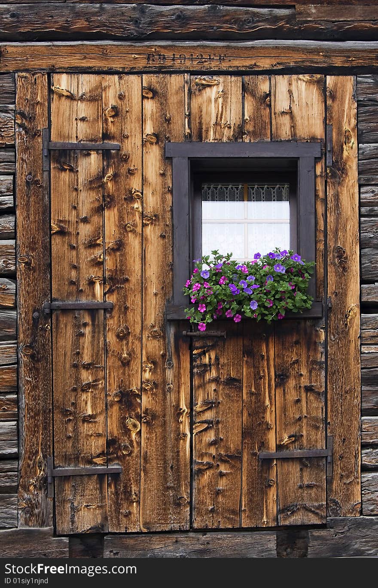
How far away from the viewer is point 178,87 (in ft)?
8.58

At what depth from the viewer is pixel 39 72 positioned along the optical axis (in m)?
2.61

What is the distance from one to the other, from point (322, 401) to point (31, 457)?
1807 mm

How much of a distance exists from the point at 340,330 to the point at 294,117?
136cm

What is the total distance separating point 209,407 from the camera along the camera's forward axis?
2.58 meters

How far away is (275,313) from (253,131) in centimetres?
113

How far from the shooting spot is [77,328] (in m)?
2.56

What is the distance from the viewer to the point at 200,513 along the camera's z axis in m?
2.58

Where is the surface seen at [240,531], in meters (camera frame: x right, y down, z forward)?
(0.32, 1.46, 2.61)

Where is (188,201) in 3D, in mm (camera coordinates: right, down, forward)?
(-1, -571, 2602)

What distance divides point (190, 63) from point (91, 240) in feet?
4.14

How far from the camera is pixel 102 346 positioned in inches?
101

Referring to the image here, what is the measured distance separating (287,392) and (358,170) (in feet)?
4.78

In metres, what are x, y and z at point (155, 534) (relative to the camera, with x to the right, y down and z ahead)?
(-0.21, 1.47, 2.59)

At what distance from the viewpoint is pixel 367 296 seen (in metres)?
2.65

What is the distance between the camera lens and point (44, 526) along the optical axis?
2553 mm

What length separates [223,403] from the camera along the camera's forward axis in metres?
2.59

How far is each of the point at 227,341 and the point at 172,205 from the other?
896 mm
